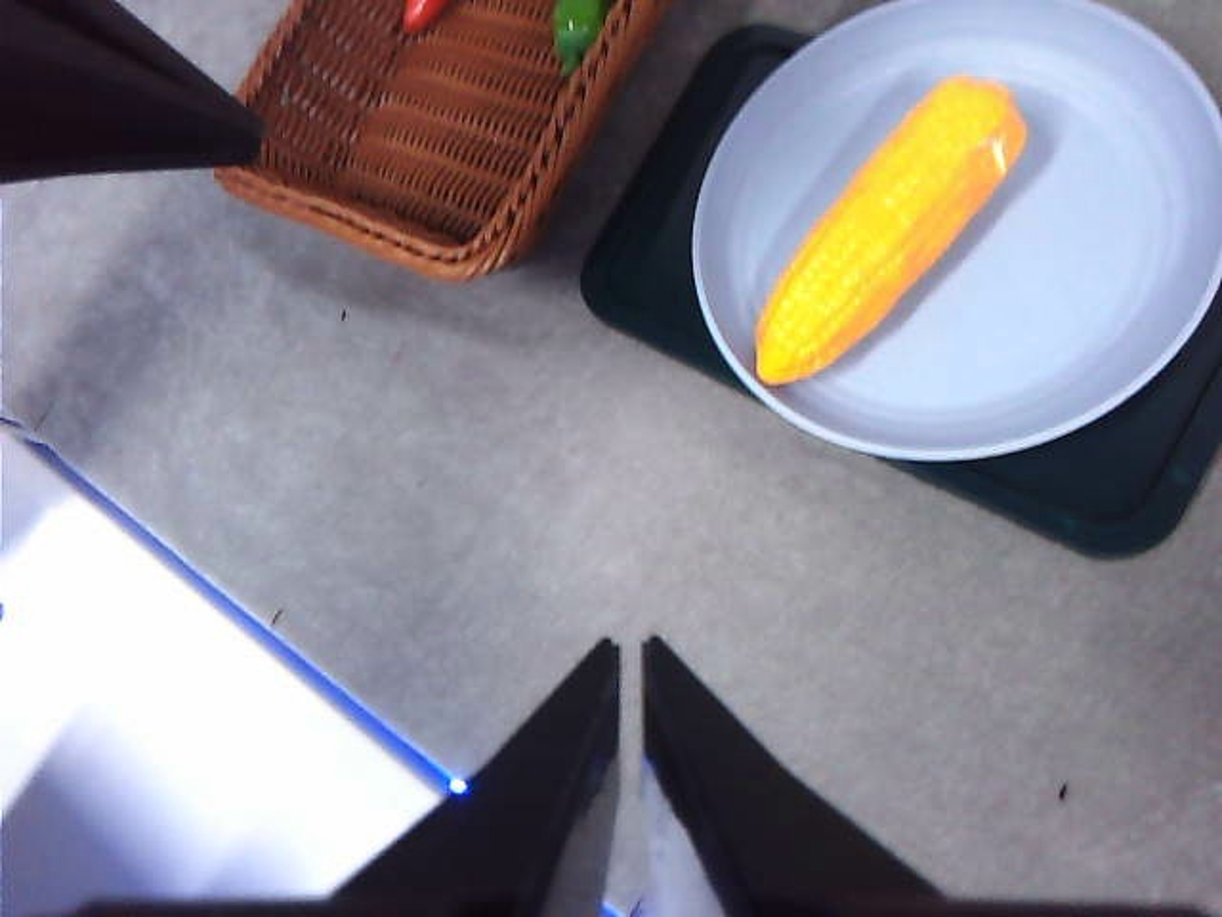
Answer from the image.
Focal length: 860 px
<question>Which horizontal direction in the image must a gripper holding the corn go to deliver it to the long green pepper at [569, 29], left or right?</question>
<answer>left</answer>
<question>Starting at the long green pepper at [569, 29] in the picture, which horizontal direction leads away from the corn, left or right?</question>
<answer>left</answer>
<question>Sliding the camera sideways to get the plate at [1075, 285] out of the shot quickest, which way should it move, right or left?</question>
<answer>left</answer>
